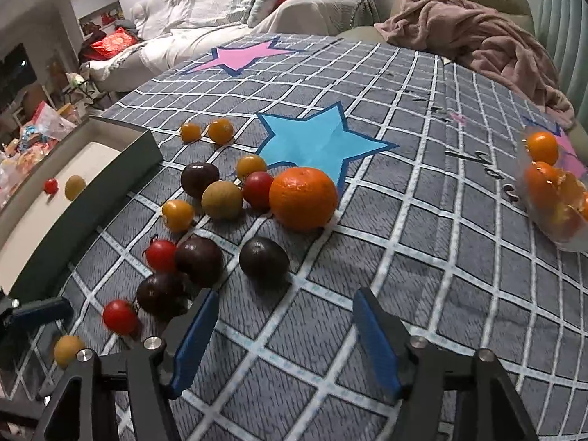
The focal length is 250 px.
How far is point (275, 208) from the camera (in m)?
0.14
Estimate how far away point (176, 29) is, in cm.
134.3
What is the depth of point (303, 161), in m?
0.19
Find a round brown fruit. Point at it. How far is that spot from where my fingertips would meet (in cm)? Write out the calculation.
Where the fingertips would meet: at (286, 298), depth ≈ 12.9 cm
Round brown fruit: at (198, 175), depth ≈ 16.7 cm
Forward = object depth − fingertip depth = 16.7 − 12.9 = 3.8 cm
Right of the fingertips ≈ -6.1 cm
Down from the fingertips ≈ -7.4 cm
Total distance = √(forward² + right² + down²) = √(3.8² + (-6.1)² + (-7.4)²) = 10.3 cm
